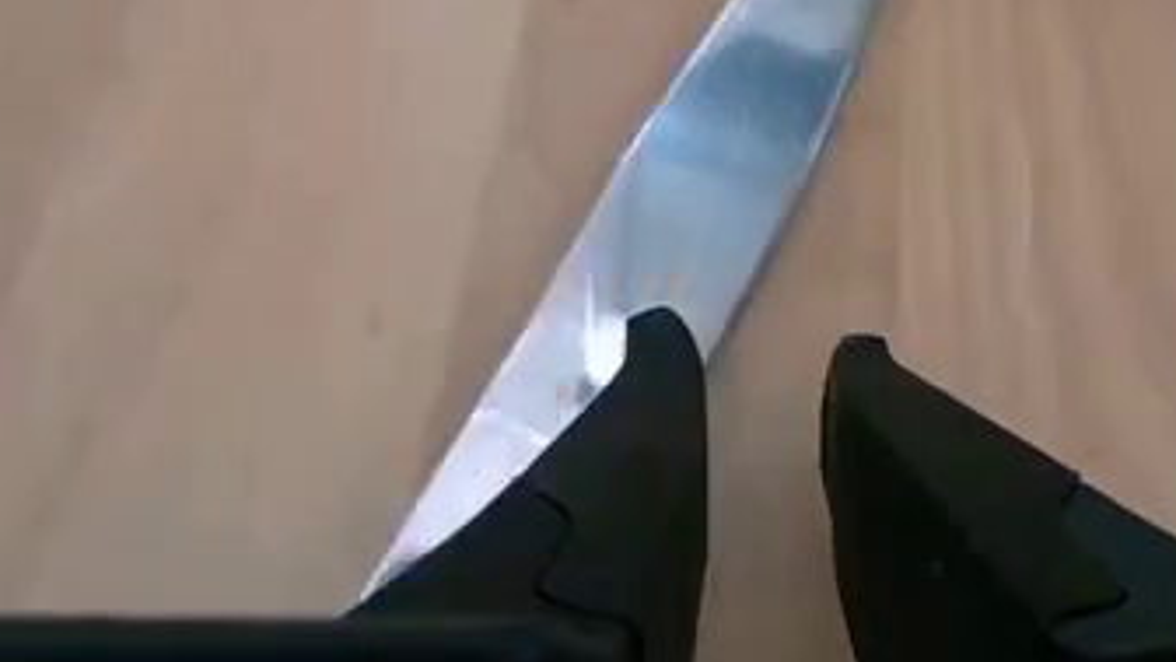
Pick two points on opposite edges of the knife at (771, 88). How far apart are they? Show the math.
Physical size ≈ 1.8 cm
Edges: (702, 47), (831, 124)
Size in the image = √((831 − 702)² + (124 − 47)²) = 150 px
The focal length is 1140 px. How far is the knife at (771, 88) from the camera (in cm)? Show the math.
Depth = focal length × physical size / size in the image = 1140 × 1.8 / 150 = 13.7 cm
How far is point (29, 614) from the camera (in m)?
0.10
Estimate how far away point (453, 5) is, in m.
0.14
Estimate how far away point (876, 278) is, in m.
0.13
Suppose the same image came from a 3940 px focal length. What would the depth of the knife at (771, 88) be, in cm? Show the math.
Depth = focal length × physical size / size in the image = 3940 × 1.8 / 150 = 47.3 cm
